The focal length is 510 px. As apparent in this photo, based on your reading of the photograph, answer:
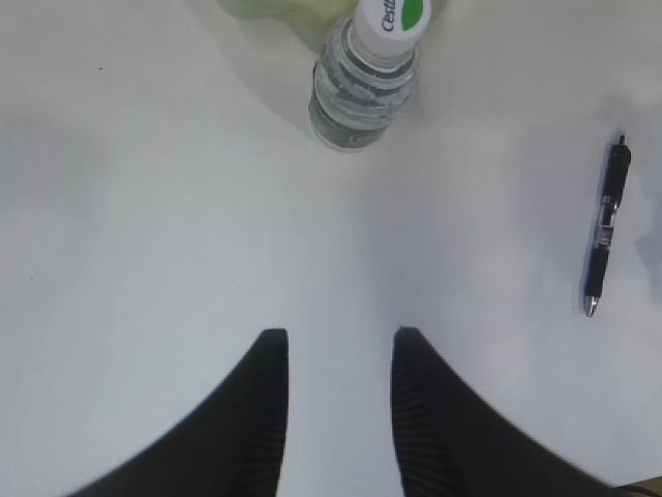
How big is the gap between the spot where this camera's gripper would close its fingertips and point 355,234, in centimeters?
27.7

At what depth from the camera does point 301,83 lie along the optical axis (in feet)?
1.30

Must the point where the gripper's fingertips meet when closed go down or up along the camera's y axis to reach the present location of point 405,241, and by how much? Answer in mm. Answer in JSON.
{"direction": "up", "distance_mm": 27}

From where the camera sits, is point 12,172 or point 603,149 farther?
point 603,149

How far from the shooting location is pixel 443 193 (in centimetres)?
40.3

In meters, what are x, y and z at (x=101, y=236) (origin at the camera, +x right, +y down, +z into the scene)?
(-0.170, 0.004, 0.379)

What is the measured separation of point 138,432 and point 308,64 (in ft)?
1.00

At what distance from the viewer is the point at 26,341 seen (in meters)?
0.37

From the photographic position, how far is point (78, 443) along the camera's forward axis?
1.217ft

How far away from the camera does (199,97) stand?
1.278 feet

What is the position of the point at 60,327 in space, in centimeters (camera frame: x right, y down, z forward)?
(-19.7, 7.0, 37.4)

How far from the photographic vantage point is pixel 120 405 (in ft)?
1.23

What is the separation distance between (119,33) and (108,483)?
0.39 m

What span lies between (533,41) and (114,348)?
0.40 metres

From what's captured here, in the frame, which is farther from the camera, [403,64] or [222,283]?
[222,283]

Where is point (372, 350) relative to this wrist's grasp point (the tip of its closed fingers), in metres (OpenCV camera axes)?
(0.029, 0.056, 0.272)

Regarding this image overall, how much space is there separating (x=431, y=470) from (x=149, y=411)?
34.3cm

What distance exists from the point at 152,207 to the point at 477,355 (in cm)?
27.4

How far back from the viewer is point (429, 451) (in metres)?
0.08

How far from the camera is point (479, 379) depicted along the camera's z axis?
1.307ft

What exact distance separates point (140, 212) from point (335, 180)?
0.15 meters

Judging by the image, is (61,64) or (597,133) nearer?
(61,64)

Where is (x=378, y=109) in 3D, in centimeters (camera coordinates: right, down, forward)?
(2.6, -6.9, 28.8)

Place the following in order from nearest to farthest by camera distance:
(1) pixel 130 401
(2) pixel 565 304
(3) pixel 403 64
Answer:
(3) pixel 403 64 < (1) pixel 130 401 < (2) pixel 565 304

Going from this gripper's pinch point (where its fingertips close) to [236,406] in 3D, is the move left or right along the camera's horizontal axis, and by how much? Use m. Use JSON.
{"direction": "left", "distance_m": 0.018}

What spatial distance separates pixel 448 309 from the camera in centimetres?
39.9

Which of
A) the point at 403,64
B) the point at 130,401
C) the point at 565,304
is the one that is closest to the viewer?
the point at 403,64
